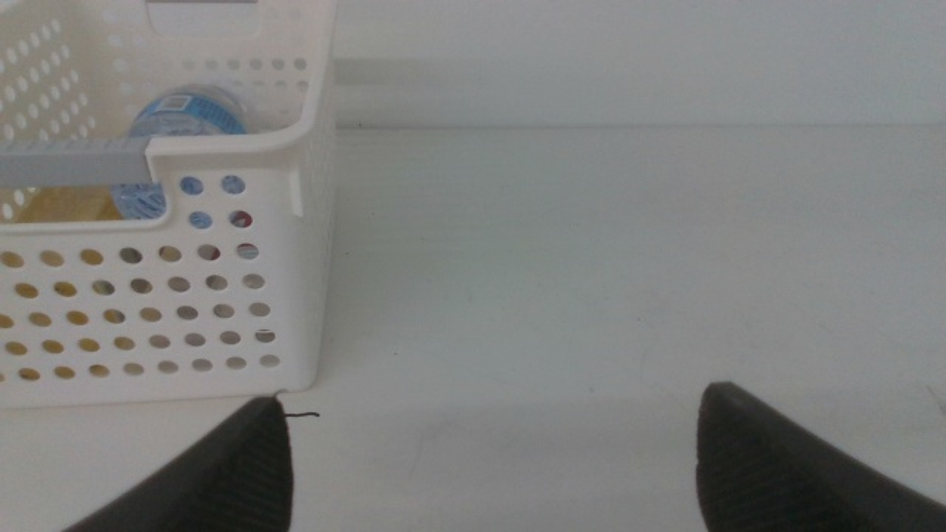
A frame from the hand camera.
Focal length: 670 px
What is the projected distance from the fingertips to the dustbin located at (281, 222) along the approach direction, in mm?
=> 159mm.
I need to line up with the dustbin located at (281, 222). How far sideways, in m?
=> 0.081m to the left.
